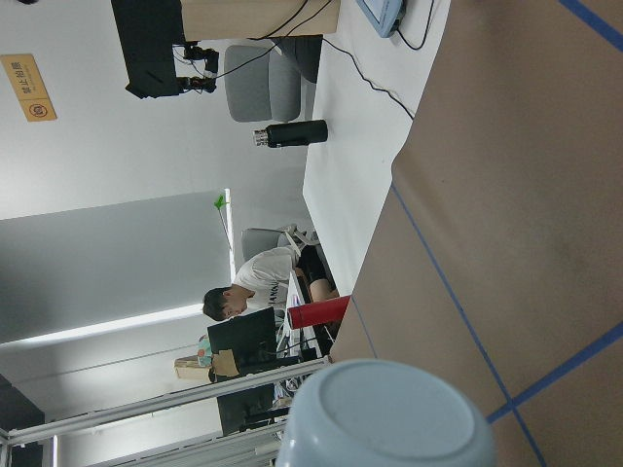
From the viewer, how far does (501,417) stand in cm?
60.3

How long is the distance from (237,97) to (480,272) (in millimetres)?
2271

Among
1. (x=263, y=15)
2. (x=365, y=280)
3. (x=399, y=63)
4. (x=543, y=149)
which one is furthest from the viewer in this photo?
(x=263, y=15)

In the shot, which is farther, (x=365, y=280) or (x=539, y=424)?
(x=365, y=280)

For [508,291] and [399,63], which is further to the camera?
[399,63]

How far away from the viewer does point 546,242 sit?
1.558ft

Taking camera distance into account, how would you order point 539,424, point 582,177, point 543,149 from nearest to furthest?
point 582,177 < point 543,149 < point 539,424

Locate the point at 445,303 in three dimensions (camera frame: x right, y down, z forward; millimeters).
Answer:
(205, 110, 695)

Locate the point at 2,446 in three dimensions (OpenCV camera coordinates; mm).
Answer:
(-819, 566, 1179)

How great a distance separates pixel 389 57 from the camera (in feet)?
3.13

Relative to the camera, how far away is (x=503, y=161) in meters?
0.52

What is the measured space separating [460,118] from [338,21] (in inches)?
29.20

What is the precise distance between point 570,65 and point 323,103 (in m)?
1.05

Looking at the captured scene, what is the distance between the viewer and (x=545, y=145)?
0.45 metres

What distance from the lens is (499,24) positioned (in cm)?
48.6

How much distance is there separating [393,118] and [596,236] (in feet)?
2.04

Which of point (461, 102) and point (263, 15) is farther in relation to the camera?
point (263, 15)

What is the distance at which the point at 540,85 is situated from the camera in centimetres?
44.7

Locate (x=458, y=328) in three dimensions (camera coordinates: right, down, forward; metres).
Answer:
(0.217, 0.144, 0.673)

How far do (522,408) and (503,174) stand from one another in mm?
291

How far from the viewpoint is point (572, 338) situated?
0.46 meters

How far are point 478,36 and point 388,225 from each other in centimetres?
38.9

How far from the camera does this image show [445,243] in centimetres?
66.6
